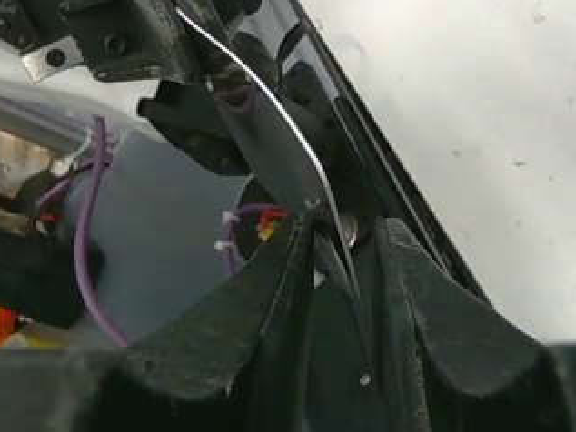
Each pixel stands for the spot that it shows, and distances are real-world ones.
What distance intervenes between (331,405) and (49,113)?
0.493 meters

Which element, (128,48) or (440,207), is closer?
(128,48)

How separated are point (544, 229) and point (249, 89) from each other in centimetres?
28.3

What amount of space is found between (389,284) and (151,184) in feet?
2.210

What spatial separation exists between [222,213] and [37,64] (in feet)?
1.394

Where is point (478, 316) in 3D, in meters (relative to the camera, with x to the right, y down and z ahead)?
(0.024, 0.013, 0.091)

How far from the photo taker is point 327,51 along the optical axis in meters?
0.624

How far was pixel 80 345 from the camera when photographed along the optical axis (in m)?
0.750

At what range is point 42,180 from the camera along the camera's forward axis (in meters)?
0.912

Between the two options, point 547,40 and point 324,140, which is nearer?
point 547,40

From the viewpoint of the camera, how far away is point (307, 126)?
0.538 metres

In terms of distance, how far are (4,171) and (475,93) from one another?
2.158 ft

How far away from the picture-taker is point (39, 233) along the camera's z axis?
76.8 cm

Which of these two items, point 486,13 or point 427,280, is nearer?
point 427,280

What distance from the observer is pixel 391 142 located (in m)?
0.525

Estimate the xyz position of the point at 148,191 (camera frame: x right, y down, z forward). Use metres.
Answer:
(-0.143, -0.027, 0.760)

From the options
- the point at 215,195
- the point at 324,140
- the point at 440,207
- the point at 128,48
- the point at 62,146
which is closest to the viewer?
the point at 128,48

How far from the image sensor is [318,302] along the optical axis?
0.523 metres

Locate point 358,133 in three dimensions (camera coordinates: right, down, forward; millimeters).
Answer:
(56, -65, 554)

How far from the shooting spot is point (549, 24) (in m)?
0.449

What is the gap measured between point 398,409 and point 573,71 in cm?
39.3

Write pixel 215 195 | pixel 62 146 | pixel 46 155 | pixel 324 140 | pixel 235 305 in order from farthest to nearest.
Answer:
pixel 46 155 → pixel 62 146 → pixel 215 195 → pixel 324 140 → pixel 235 305

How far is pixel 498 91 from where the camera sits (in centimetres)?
46.4
